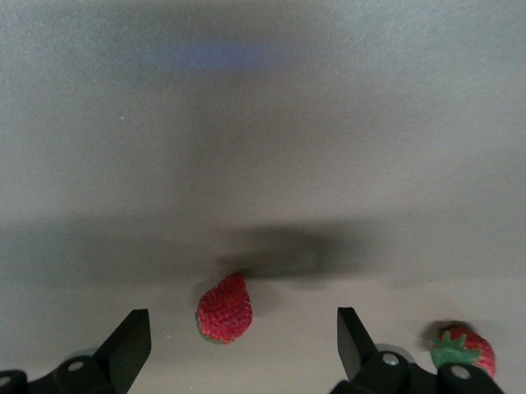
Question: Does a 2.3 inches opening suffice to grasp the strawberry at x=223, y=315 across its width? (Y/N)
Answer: Y

